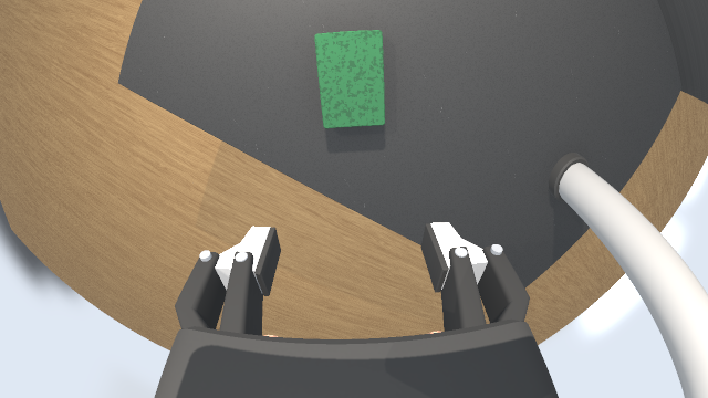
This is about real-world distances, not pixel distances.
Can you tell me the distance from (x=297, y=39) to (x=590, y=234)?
262.7cm

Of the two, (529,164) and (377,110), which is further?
(529,164)

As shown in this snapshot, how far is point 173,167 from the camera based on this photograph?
1215mm

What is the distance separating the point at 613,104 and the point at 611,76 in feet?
0.172

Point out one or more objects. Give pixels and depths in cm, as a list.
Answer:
- sponge [351, 77]: 24.8 cm

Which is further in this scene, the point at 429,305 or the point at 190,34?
the point at 429,305

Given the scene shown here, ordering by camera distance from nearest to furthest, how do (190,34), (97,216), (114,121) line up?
(190,34)
(114,121)
(97,216)

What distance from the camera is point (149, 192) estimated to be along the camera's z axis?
129.9cm

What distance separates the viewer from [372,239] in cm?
151.7

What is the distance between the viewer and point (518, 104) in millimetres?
285

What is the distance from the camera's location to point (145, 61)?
234 mm

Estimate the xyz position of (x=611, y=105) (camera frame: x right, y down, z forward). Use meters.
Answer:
(0.446, -0.162, 0.269)

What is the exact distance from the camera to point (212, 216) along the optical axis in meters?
1.404

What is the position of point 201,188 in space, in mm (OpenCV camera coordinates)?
(-863, -60, 1297)

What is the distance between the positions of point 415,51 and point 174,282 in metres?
2.411

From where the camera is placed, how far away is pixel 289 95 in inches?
11.09

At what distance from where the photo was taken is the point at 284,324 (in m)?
2.077

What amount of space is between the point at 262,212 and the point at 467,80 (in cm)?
131.8
